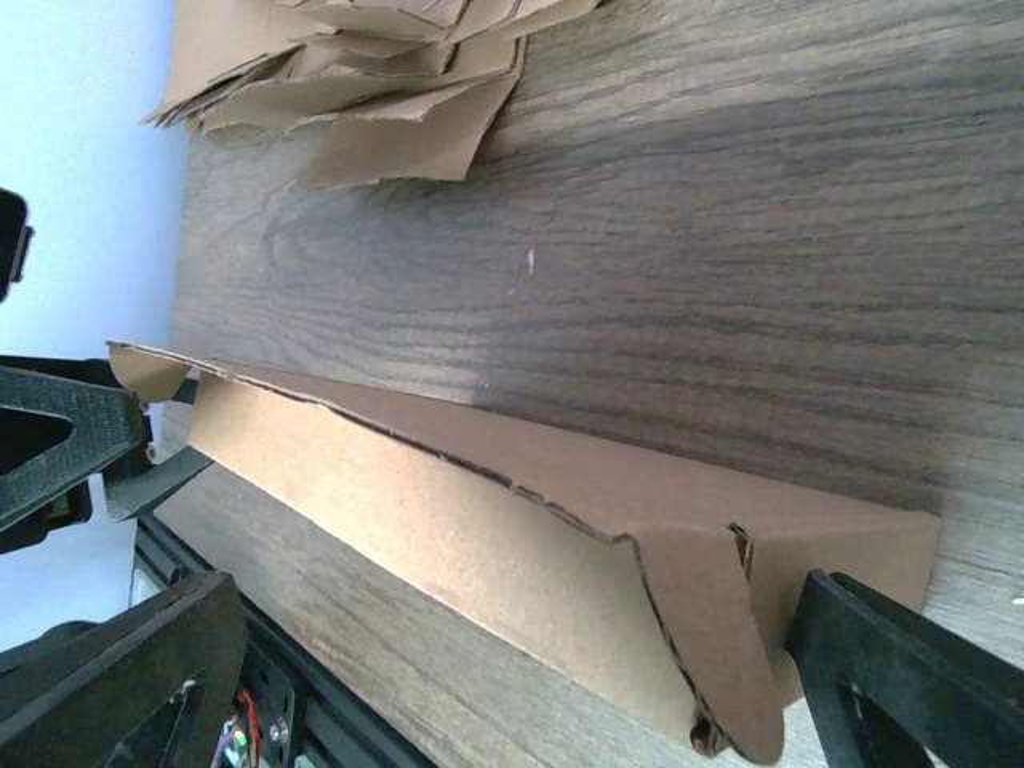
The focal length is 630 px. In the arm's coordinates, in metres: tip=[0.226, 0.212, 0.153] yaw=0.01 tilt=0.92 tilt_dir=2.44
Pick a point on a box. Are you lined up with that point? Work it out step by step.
Box: pixel (642, 568)
Spot straight below the gripper: (549, 601)
Offset right in the picture ≈ 0.019 m
Offset up in the picture ≈ 0.008 m
Picture right, in the arm's axes = (cos(yaw), sin(yaw)) = (cos(0.01), sin(0.01)) = (1.000, 0.010)
Picture up, in the arm's axes = (-sin(yaw), cos(yaw)) = (-0.010, 1.000)
Move = offset right × picture right + offset up × picture up = 0.019 × (1.000, 0.010) + 0.008 × (-0.010, 1.000) = (0.019, 0.008) m
Goal = tip + move = (0.226, 0.212) + (0.019, 0.008) = (0.245, 0.220) m
Length of the move = √(0.019² + 0.008²) = 0.021 m
Lined up (within 0.02 m)? 0.021 ≥ 0.02, so no
